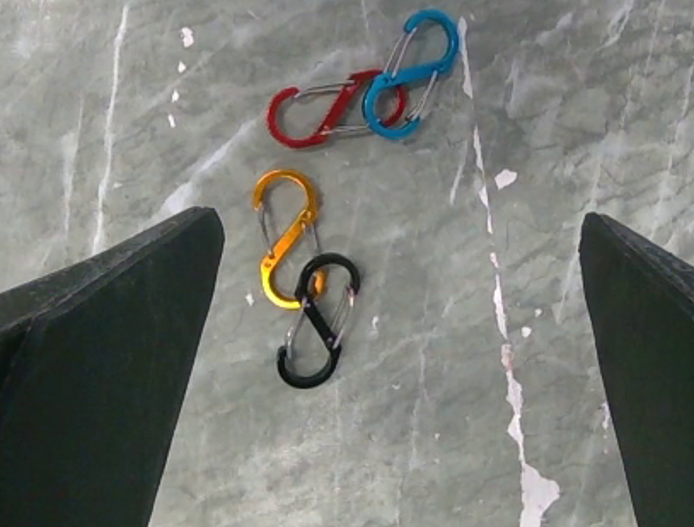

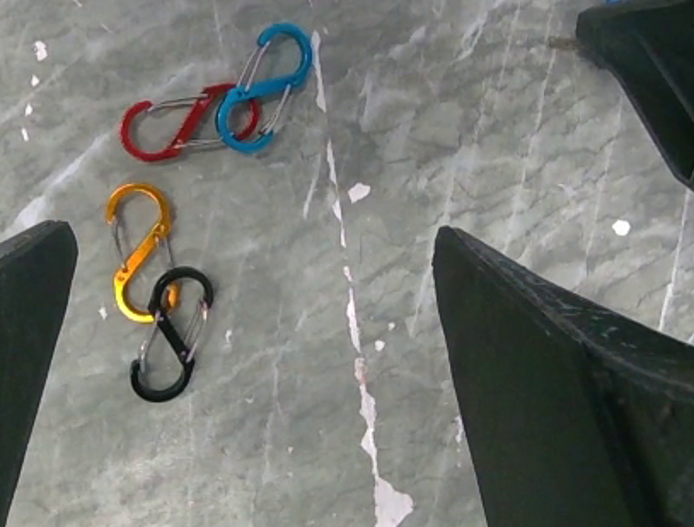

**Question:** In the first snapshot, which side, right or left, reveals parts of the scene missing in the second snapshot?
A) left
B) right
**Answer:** A) left

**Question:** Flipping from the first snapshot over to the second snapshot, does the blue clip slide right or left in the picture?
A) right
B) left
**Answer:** B) left

